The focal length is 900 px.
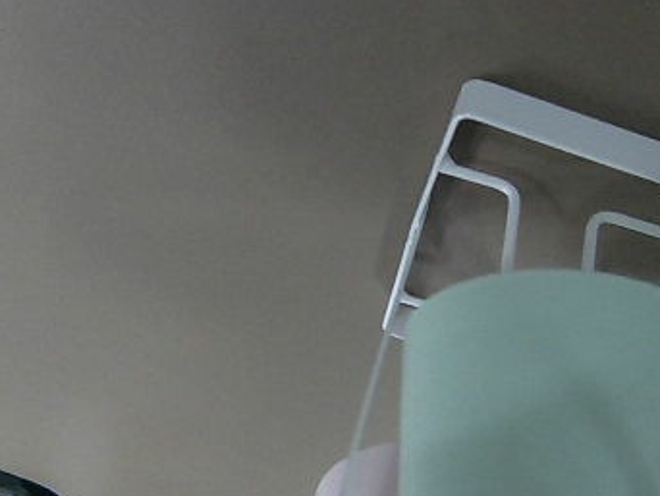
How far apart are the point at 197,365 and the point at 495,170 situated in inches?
9.32

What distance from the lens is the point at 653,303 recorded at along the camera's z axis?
0.18 meters

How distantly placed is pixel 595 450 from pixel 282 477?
0.42 metres

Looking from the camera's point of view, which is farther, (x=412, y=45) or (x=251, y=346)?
(x=251, y=346)

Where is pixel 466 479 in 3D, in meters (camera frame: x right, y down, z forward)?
(0.027, 0.046, 0.174)

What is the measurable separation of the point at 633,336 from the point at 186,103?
0.18 metres

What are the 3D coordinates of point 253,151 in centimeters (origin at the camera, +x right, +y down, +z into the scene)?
(-2.6, -3.3, 31.6)

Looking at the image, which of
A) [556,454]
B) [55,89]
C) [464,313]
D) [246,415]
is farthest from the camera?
[246,415]

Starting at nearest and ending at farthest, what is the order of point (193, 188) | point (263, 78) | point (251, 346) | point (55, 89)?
1. point (263, 78)
2. point (55, 89)
3. point (193, 188)
4. point (251, 346)

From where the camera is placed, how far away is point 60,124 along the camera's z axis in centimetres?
33.7

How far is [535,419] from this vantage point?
0.17 m

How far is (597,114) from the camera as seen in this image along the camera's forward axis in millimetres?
254

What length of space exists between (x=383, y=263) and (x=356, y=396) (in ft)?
0.40

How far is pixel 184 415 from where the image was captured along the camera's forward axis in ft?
1.74

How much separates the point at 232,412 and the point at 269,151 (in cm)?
23.4

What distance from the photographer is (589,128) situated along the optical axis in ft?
0.83

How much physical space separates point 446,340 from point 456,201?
0.392 ft

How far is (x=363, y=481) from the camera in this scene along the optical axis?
289 mm

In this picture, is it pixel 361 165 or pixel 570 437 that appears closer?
pixel 570 437

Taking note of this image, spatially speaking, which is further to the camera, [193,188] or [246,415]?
[246,415]

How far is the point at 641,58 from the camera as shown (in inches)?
9.23

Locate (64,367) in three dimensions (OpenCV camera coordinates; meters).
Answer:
(-0.149, 0.068, 0.521)

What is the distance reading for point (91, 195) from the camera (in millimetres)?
369
